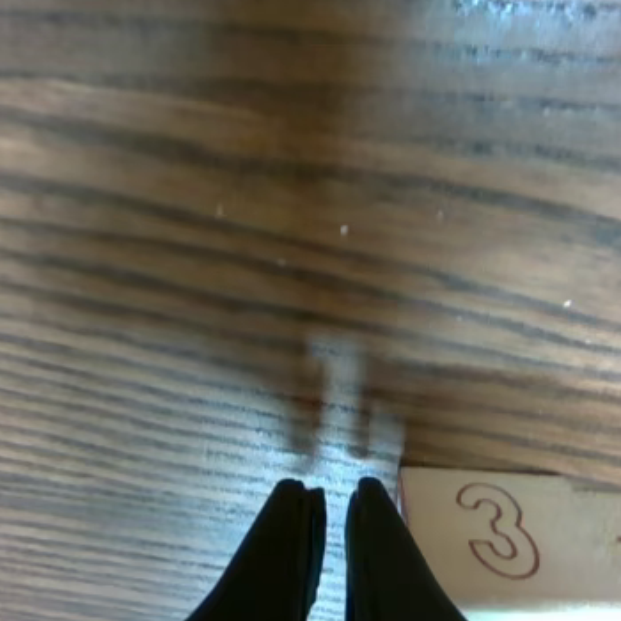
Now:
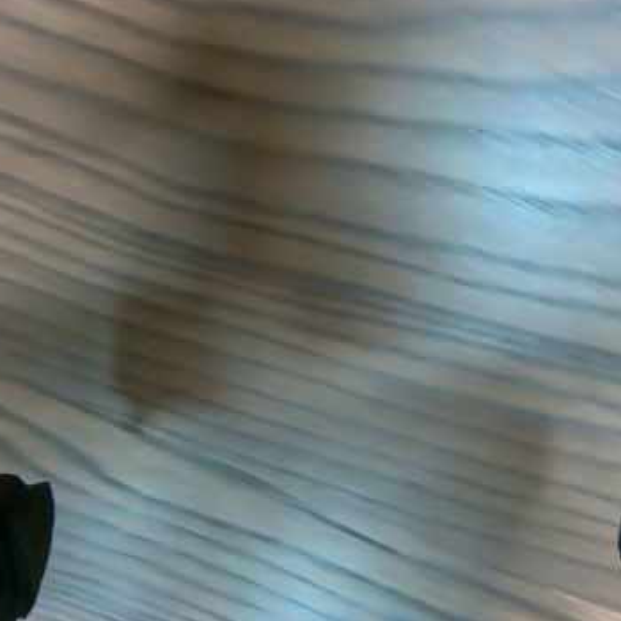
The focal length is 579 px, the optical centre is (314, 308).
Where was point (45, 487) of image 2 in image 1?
on the gripper
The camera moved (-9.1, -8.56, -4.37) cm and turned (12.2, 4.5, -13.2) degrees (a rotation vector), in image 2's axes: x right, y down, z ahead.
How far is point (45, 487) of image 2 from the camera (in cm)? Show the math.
Same point in image 1: it moves with the camera, so can't triangulate
Depth by eye ≈ 9.8 cm
